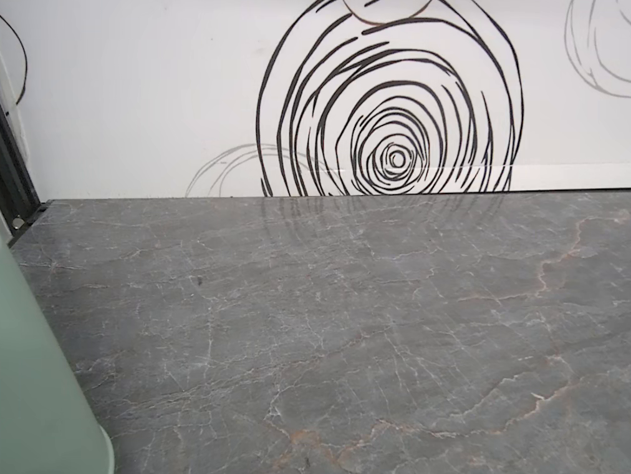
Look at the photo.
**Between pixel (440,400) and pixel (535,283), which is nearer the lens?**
pixel (440,400)

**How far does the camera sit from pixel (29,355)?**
14.8 cm

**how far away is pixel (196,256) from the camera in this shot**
37.4 cm

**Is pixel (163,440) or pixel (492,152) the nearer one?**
pixel (163,440)

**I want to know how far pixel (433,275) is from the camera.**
35.4 cm

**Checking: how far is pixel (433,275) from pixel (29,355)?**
29.0 cm

